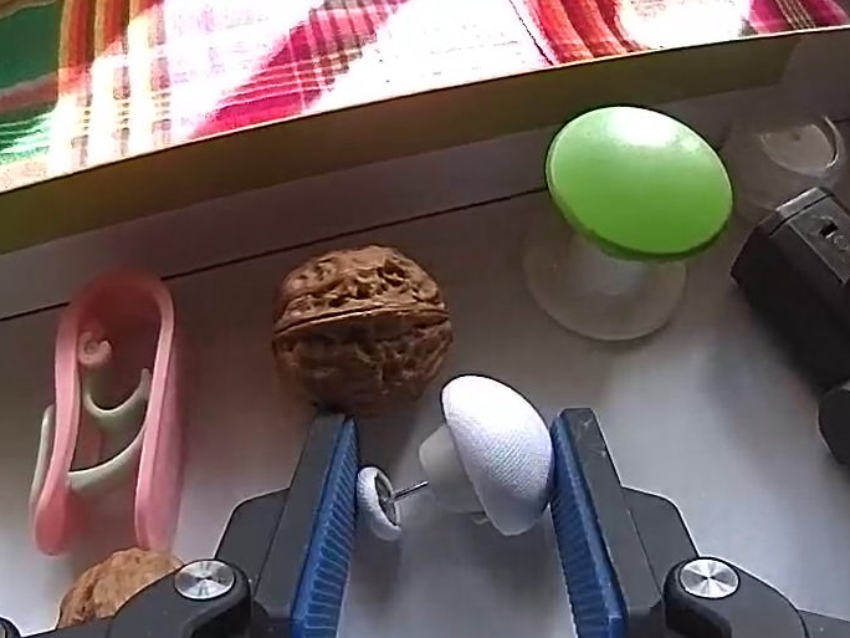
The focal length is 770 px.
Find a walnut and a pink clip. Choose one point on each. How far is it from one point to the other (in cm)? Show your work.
Walnut: pixel (358, 322), depth: about 11.8 cm
Pink clip: pixel (116, 333), depth: about 12.3 cm
Offset in the image plane: about 4.4 cm
Depth offset = 12.3 - 11.8 = 0.5 cm
Straight-line distance = sqrt(offset in the image plane^2 + depth offset^2) = sqrt(4.4^2 + 0.5^2) = 4.4 cm
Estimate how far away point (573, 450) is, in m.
0.107
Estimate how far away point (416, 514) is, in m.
0.123
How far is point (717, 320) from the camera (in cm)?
14.9
